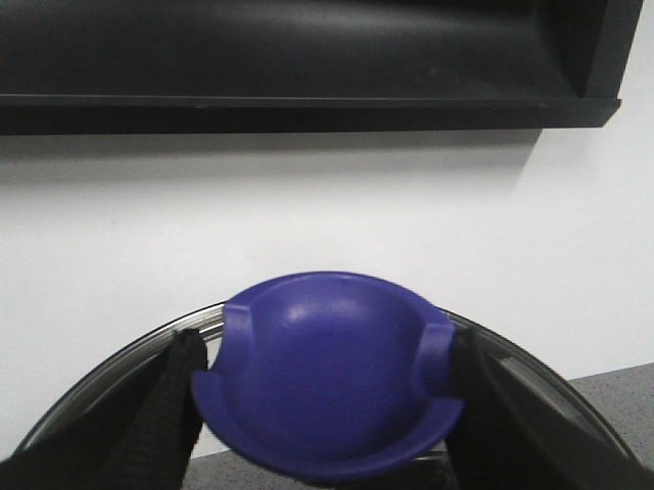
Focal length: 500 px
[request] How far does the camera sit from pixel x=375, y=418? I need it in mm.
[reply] 109mm
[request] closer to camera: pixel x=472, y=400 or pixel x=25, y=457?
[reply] Pixel x=25, y=457
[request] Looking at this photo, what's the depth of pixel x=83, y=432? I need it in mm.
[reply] 72mm
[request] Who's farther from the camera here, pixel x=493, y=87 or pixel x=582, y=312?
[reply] Pixel x=582, y=312
